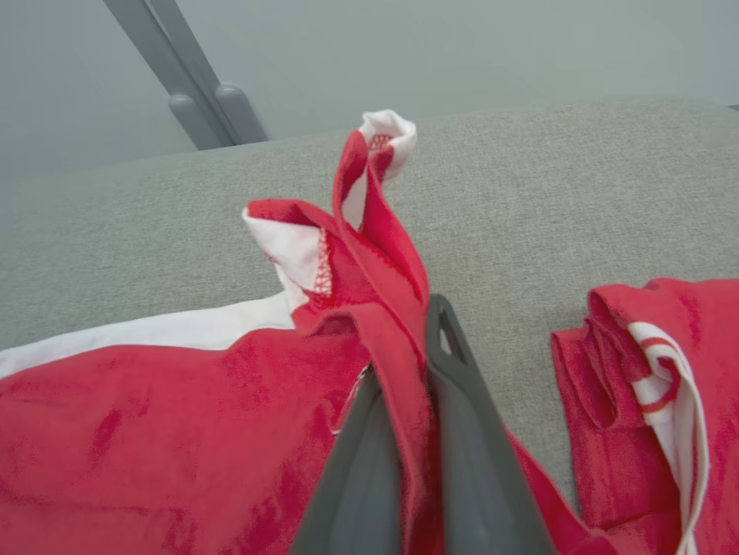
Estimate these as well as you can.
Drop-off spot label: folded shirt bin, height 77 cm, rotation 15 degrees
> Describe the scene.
A dark gripper pinches a piece of red fabric with white trim above a grey textured surface. More red and white fabric lies to the left and right. Behind it is a smooth pale grey surface, with two grey bars at the top left.
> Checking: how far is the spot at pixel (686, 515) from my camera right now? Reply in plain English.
Around 128 millimeters.
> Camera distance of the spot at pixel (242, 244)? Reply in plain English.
That's 242 millimeters.
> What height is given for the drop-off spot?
77 cm
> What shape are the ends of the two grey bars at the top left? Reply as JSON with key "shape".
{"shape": "rounded"}
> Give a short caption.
Gripper holding red and white fabric
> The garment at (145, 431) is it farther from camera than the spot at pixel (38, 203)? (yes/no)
no
